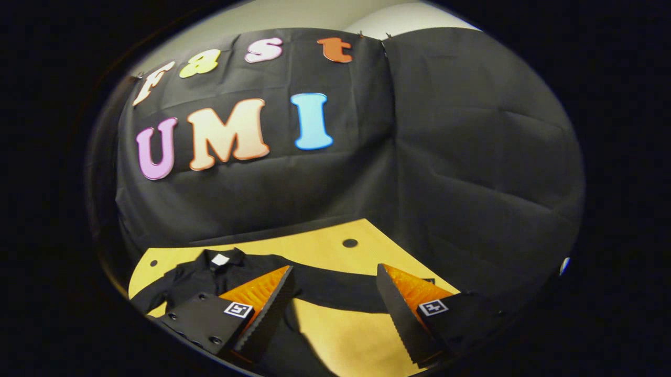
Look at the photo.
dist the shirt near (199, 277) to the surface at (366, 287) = 492 mm
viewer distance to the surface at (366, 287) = 378 mm
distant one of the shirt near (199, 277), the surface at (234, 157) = the surface at (234, 157)
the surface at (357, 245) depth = 567 mm
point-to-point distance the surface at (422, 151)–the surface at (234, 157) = 870 mm
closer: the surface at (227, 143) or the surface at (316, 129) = the surface at (227, 143)
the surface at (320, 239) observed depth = 622 mm
